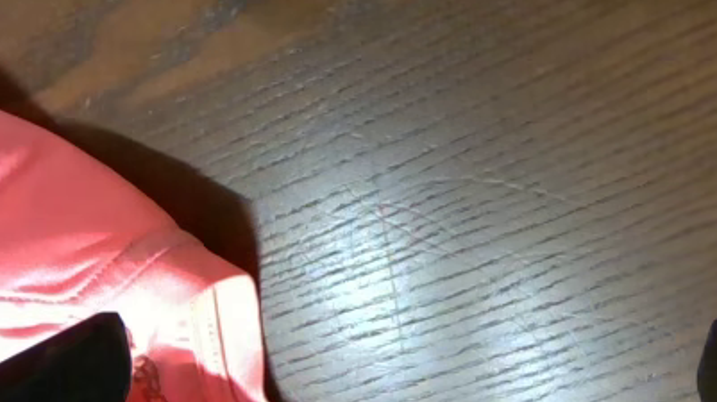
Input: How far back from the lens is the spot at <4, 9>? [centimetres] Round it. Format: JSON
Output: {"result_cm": 15}
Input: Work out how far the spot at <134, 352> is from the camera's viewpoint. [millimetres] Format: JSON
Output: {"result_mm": 184}
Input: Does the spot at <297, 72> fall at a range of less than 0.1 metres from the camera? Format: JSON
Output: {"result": false}
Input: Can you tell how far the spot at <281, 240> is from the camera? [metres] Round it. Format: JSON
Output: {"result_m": 0.17}
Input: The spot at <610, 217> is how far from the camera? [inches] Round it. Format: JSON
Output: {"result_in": 6}
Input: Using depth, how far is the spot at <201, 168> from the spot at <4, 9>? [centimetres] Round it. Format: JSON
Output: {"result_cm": 6}
